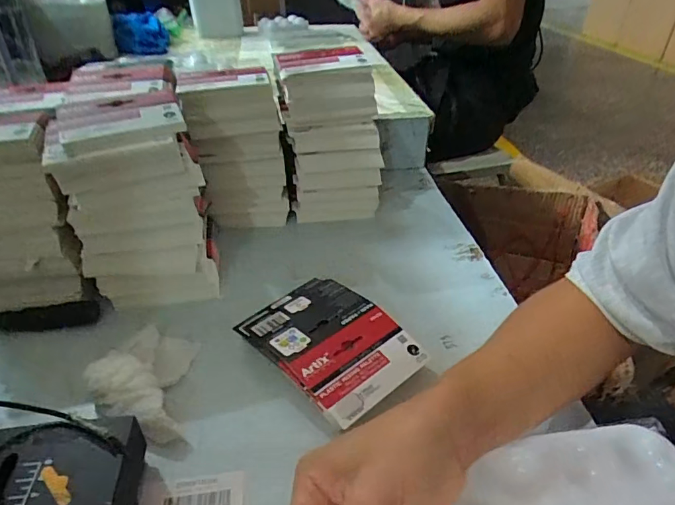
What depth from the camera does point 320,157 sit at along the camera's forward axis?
542mm

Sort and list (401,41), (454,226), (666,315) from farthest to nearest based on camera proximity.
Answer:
(401,41), (454,226), (666,315)

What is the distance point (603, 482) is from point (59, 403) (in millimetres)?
390

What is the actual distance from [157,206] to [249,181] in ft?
0.51

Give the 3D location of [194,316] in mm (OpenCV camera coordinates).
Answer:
(-138, 63, 449)

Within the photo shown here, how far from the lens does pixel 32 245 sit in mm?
414

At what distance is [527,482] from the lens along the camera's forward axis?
0.27 metres

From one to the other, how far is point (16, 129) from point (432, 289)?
41.4 cm

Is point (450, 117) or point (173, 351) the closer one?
point (173, 351)

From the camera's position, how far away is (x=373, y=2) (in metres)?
1.03

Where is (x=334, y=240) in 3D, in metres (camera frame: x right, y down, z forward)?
(-0.004, -0.015, 0.562)

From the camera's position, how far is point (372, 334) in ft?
1.27

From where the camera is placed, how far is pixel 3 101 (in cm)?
49.1

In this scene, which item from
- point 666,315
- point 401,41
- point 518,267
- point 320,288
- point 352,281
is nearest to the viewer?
point 666,315

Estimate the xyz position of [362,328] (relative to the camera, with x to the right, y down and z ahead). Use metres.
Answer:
(0.022, 0.065, 0.393)

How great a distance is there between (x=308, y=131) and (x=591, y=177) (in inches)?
80.90

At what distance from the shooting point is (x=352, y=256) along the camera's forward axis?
528mm

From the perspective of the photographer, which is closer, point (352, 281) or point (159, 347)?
point (159, 347)

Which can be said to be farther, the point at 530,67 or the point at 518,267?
the point at 530,67

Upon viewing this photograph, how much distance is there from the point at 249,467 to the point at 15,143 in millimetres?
328

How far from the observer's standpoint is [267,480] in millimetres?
319

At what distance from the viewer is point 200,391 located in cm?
37.7

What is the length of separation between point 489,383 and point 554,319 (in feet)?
0.27
